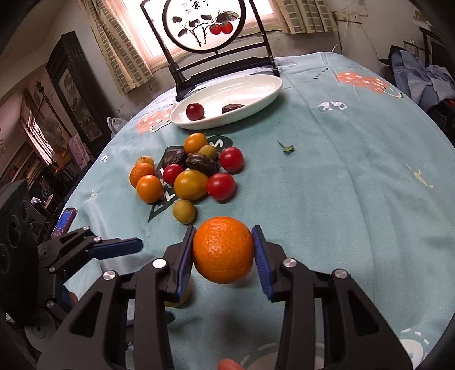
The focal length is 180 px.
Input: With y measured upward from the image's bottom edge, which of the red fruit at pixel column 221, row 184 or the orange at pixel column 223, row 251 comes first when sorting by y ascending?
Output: the orange
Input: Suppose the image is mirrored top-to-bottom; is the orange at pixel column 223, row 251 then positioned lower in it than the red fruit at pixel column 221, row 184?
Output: no
